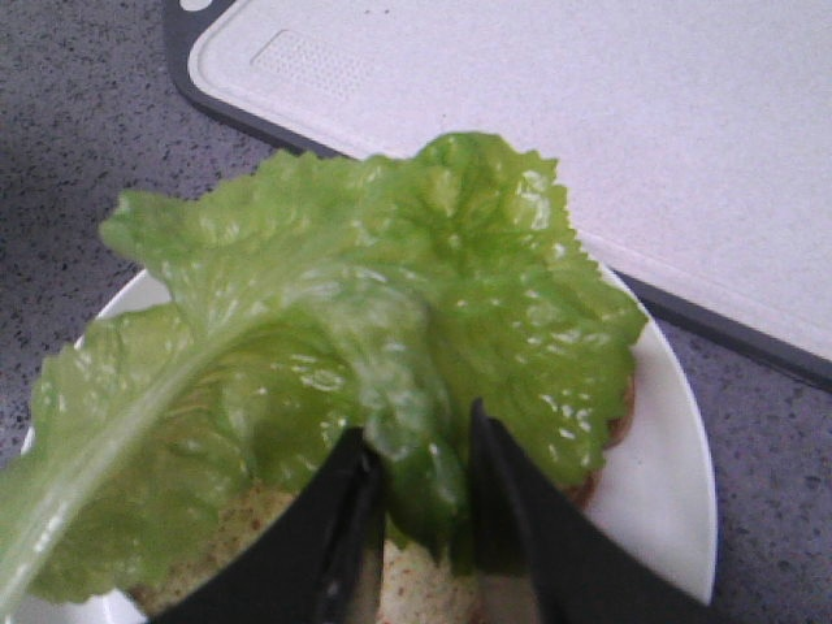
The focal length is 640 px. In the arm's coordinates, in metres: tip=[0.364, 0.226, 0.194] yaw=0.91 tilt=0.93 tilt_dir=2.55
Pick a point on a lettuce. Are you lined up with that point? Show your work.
Lettuce: at (380, 291)
Going straight down, the gripper lands at: (428, 472)
Gap right in the picture: about -0.007 m
Gap up in the picture: about 0.029 m
Picture right, in the arm's axes = (cos(yaw), sin(yaw)) = (cos(0.91), sin(0.91)) = (0.614, 0.790)
Picture up, in the arm's axes = (-sin(yaw), cos(yaw)) = (-0.790, 0.614)
Move = gap right * picture right + gap up * picture up = -0.007 * (0.614, 0.790) + 0.029 * (-0.790, 0.614) = (-0.027, 0.012) m
Target = tip + move = (0.364, 0.226) + (-0.027, 0.012) = (0.337, 0.238) m
Length of the move = sqrt((-0.027)^2 + 0.012^2) = 0.030 m
Lined up (within 0.02 m)? 0.030 >= 0.02, so no
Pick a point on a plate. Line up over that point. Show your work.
Plate: at (654, 501)
Going straight down, the gripper lands at: (428, 472)
Gap right in the picture: about 0.052 m
Gap up in the picture: about 0.009 m, after correcting for the viewing angle (in raw pixels, the point is below the landing spot)
Picture right, in the arm's axes = (cos(yaw), sin(yaw)) = (cos(0.91), sin(0.91)) = (0.614, 0.790)
Picture up, in the arm's axes = (-sin(yaw), cos(yaw)) = (-0.790, 0.614)
Move = gap right * picture right + gap up * picture up = 0.052 * (0.614, 0.790) + 0.009 * (-0.790, 0.614) = (0.025, 0.047) m
Target = tip + move = (0.364, 0.226) + (0.025, 0.047) = (0.389, 0.273) m
Length of the move = sqrt(0.025^2 + 0.047^2) = 0.053 m
Already lined up (within 0.02 m)? 0.053 >= 0.02, so no
